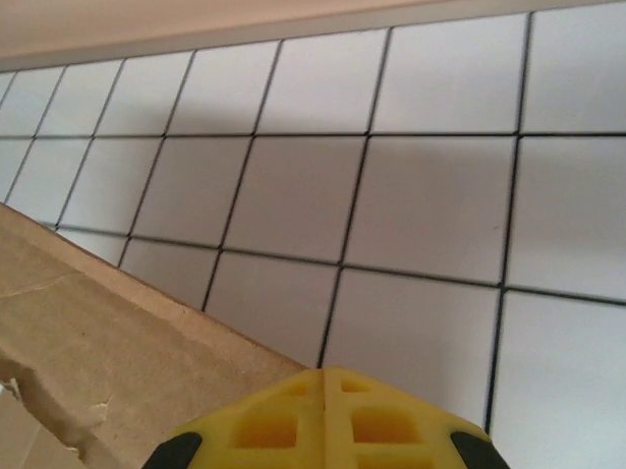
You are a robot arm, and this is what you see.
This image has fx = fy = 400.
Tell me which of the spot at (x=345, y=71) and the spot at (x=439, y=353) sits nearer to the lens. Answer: the spot at (x=439, y=353)
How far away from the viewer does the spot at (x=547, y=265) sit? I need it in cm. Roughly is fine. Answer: ~22 centimetres
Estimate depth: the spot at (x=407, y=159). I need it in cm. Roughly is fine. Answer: ~28 centimetres
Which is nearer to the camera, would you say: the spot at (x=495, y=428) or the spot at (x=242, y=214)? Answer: the spot at (x=495, y=428)
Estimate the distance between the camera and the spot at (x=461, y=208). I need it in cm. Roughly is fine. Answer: ~25 centimetres
